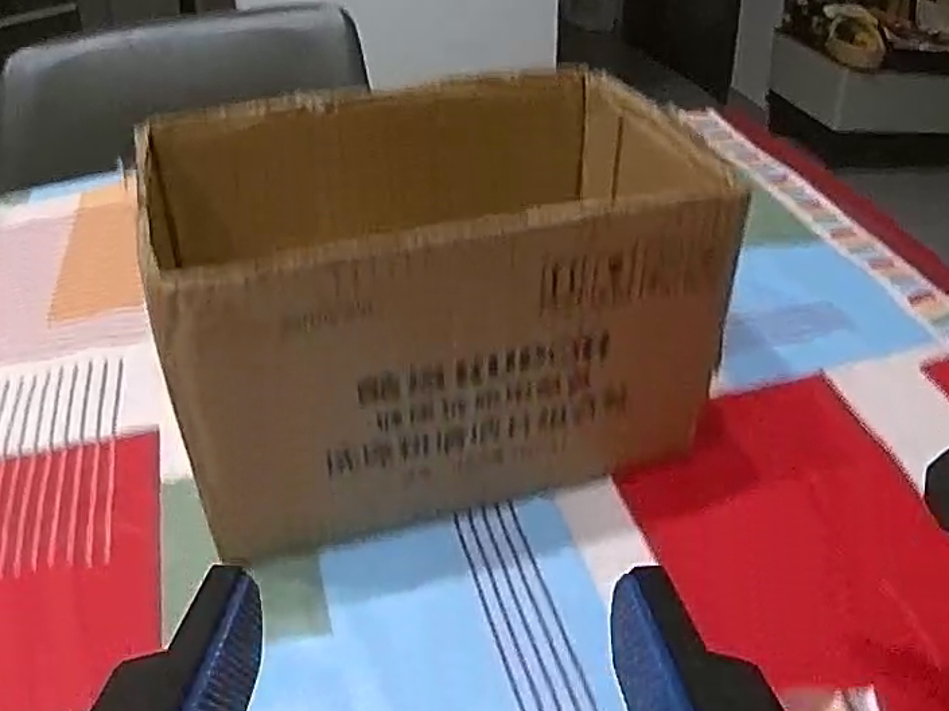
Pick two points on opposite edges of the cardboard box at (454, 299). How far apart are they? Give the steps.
Physical size ≈ 20.3 cm
Edge pixels: (421, 87), (486, 500)
Size in the image = √((486 - 421)² + (500 - 87)²) = 418 px
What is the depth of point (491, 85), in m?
0.40
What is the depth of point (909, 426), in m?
0.41
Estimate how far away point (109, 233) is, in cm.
60.4
